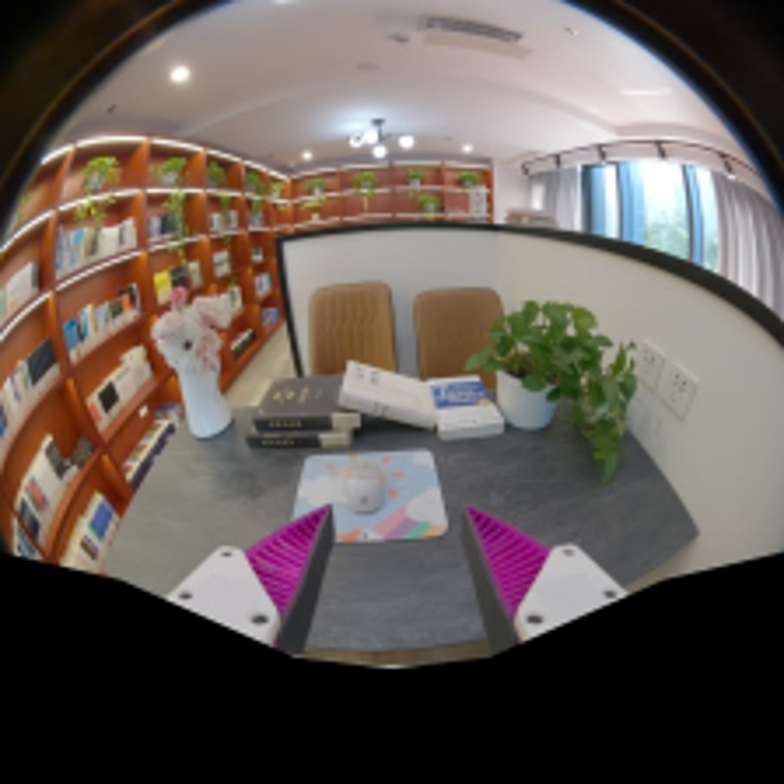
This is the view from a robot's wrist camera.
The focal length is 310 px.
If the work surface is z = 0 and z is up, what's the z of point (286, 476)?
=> 0.0 cm.
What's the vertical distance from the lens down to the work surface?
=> 41.3 cm.
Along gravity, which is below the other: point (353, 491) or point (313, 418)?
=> Point (353, 491).
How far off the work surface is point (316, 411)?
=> 6.8 cm.
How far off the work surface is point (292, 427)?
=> 4.3 cm.
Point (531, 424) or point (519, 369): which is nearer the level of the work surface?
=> Point (531, 424).
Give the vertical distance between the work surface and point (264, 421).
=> 6.0 cm.
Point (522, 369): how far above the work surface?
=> 13.4 cm.
